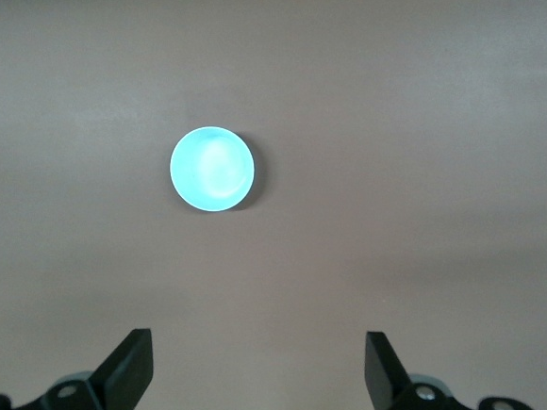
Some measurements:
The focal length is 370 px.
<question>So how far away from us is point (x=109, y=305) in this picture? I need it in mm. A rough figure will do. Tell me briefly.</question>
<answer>Close to 616 mm.</answer>
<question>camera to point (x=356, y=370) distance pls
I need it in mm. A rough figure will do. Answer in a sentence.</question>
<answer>It's 600 mm away.</answer>
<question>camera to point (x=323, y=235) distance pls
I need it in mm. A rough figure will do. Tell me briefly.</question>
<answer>568 mm, roughly.</answer>
